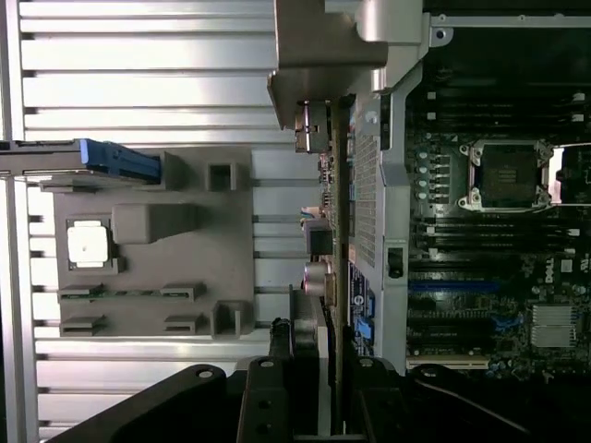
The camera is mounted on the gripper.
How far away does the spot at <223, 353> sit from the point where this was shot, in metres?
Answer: approx. 0.411 metres
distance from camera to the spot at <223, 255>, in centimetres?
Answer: approx. 39.9 centimetres
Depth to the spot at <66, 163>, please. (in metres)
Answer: approx. 0.244 metres
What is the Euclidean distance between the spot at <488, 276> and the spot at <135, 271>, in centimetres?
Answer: approx. 38.2 centimetres
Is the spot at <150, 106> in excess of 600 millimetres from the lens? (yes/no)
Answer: no
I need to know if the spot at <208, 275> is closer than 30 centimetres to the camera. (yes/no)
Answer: no
